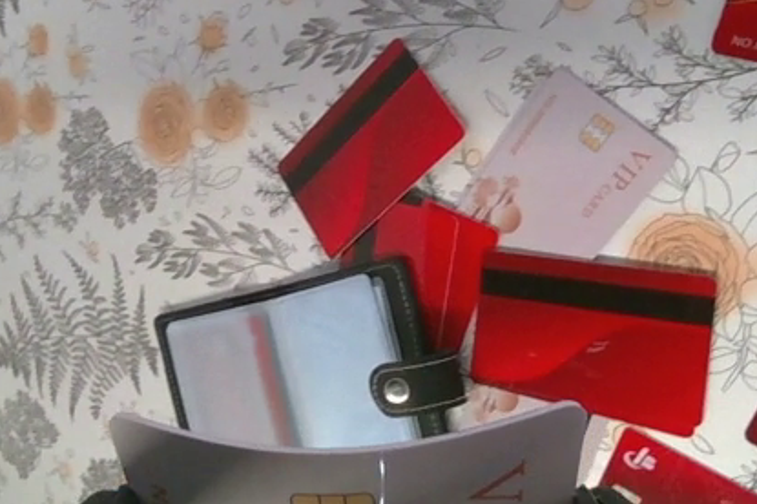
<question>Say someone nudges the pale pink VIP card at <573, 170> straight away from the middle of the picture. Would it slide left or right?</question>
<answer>right</answer>
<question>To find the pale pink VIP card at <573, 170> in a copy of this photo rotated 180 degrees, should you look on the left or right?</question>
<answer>left</answer>
